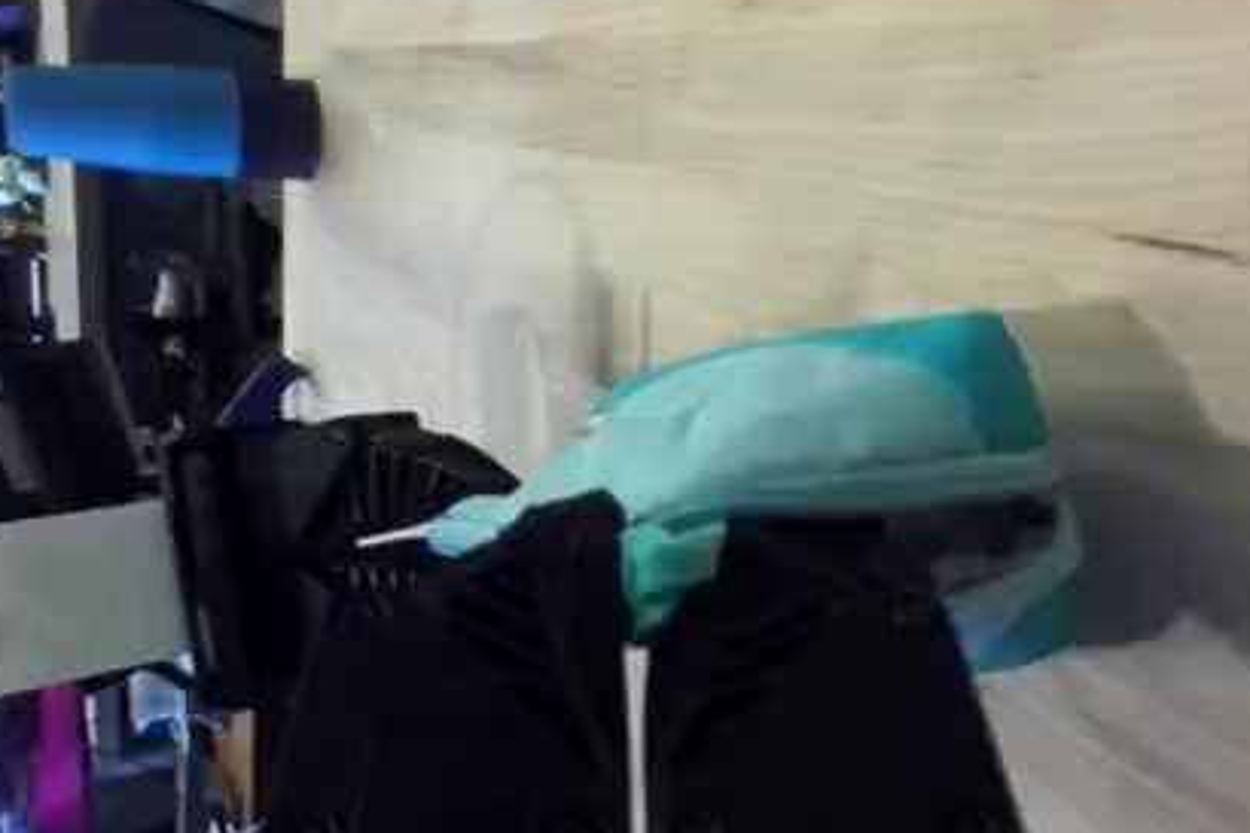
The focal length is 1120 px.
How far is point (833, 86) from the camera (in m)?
0.326
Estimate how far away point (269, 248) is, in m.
2.132
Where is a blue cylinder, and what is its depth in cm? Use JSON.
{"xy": [160, 117], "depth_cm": 75.8}
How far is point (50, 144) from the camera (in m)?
0.737
